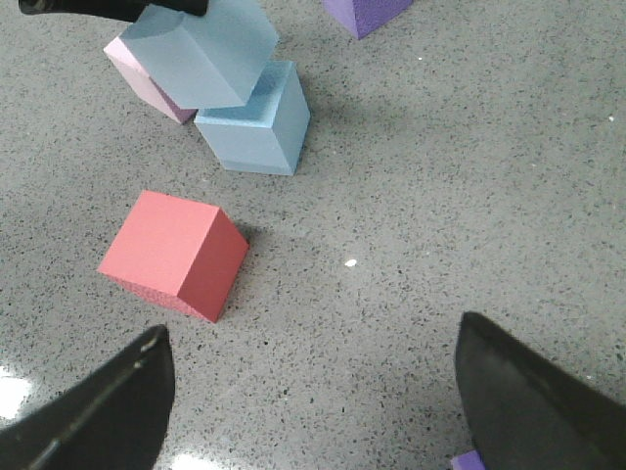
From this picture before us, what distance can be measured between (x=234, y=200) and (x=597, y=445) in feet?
1.093

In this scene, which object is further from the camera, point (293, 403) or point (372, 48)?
point (372, 48)

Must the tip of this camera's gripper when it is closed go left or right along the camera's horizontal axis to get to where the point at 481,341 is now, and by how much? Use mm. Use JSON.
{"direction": "right", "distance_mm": 33}

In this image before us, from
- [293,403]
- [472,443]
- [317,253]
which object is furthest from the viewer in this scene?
[317,253]

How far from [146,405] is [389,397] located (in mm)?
219

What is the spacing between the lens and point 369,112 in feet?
1.287

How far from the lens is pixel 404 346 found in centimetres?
30.2

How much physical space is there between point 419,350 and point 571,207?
5.51 inches

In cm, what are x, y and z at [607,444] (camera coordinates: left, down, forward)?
(-4.0, 2.9, 6.5)

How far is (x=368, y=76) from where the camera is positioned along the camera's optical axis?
0.410 m

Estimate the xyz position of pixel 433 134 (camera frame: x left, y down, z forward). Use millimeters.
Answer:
(-95, -68, 370)

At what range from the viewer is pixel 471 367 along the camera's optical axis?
4.19 inches

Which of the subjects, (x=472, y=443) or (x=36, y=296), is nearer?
(x=472, y=443)

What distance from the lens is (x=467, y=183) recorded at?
0.345 m

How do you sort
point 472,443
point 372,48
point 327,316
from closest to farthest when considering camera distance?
point 472,443
point 327,316
point 372,48

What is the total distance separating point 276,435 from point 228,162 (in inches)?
7.97

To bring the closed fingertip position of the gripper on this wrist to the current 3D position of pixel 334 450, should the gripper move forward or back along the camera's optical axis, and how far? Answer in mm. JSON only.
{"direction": "forward", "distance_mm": 167}

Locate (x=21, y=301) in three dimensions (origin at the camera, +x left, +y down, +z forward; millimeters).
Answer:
(224, 60, 377)

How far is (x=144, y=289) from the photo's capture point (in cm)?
30.2

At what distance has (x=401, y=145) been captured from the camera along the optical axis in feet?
1.219

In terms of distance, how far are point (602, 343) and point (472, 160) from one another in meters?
0.145

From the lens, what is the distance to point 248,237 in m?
0.361

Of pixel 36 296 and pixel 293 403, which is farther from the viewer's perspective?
pixel 36 296

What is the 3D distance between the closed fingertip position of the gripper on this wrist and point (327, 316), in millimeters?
207

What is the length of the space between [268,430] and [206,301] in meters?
0.089

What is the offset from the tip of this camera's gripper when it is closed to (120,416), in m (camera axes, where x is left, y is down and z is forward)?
(0.037, 0.003, -0.029)

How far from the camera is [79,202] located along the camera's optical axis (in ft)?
1.349
